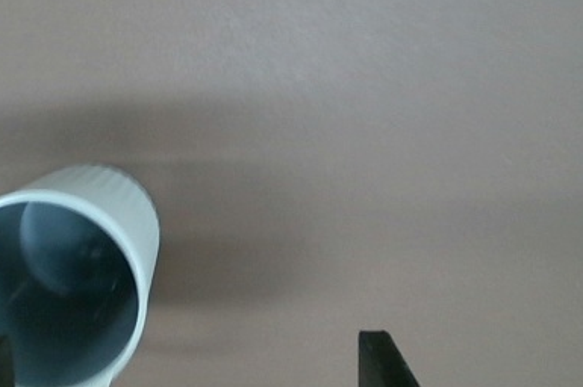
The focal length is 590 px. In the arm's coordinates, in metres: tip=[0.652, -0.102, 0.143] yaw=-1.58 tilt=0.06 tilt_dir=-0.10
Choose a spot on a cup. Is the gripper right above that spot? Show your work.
Cup: at (47, 268)
Going straight down, the gripper lands at: (200, 225)
Error right in the image ≈ -0.082 m
Error up in the image ≈ -0.022 m
Image right, in the arm's axes = (cos(yaw), sin(yaw)) = (cos(-1.58), sin(-1.58)) = (-0.009, -1.000)
Image up, in the arm's axes = (-sin(yaw), cos(yaw)) = (1.000, -0.009)
Move = error right × image right + error up × image up = -0.082 × (-0.009, -1.000) + (-0.022) × (1.000, -0.009) = (-0.021, 0.082) m
New position = tip + move = (0.652, -0.102) + (-0.021, 0.082) = (0.631, -0.020) m
Distance to move = √((-0.021)² + 0.082²) = 0.085 m
Lined up (within 0.02 m)? 0.085 ≥ 0.02, so no
